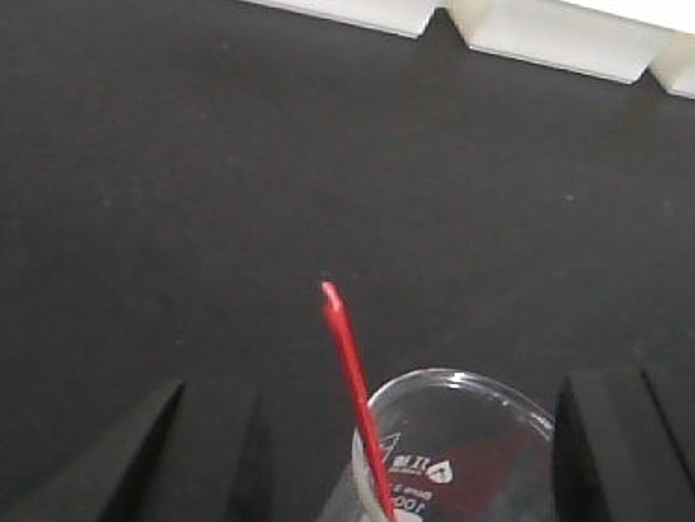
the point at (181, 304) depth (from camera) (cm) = 31.3
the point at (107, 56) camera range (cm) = 40.5
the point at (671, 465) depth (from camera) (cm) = 9.1
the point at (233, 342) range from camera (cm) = 30.8
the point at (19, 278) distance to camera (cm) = 29.9
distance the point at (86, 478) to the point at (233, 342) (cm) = 21.7
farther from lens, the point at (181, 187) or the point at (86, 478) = point at (181, 187)
